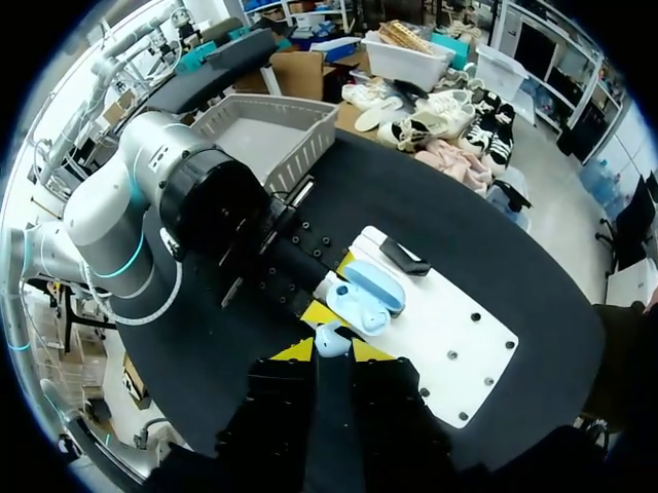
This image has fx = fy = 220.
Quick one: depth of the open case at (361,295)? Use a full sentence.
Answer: Looking through the camera, the open case at (361,295) is about 5.9 inches away.
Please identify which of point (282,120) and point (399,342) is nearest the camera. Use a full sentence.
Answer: Comparing how far point (282,120) and point (399,342) are from the camera, the nearer is point (399,342).
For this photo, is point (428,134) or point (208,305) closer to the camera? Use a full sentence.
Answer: From the camera's viewpoint, the closer of point (428,134) and point (208,305) is point (208,305).
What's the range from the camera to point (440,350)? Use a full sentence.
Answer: In camera coordinates, point (440,350) has a depth of 9.4 inches.
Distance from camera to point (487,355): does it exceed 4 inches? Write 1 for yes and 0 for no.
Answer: 1
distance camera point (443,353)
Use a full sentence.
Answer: Point (443,353) has a depth from the camera of 9.3 inches.
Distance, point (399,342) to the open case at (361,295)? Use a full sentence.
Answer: The real-world distance between point (399,342) and the open case at (361,295) is approximately 5.7 inches.
